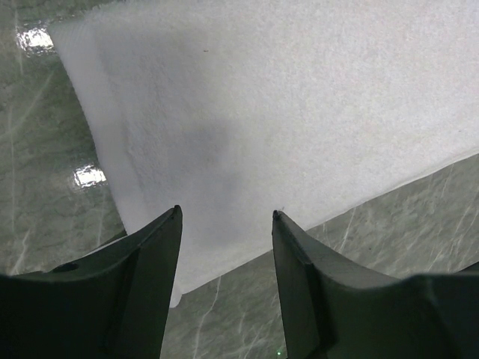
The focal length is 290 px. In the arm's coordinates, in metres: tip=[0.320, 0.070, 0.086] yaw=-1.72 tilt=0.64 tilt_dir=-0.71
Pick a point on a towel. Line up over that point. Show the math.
Towel: at (284, 112)
Going straight down, the gripper lands at: (192, 171)
Offset right in the image ≈ 0.074 m
Offset up in the image ≈ 0.040 m
Image right, in the arm's axes = (cos(yaw), sin(yaw)) = (cos(-1.72), sin(-1.72)) = (-0.149, -0.989)
Image up, in the arm's axes = (-sin(yaw), cos(yaw)) = (0.989, -0.149)
Move = offset right * image right + offset up * image up = 0.074 * (-0.149, -0.989) + 0.040 * (0.989, -0.149) = (0.029, -0.079) m
Target = tip + move = (0.320, 0.070) + (0.029, -0.079) = (0.349, -0.009) m
Length of the move = sqrt(0.029^2 + (-0.079)^2) = 0.084 m
Already lined up (within 0.02 m)? 0.084 >= 0.02, so no
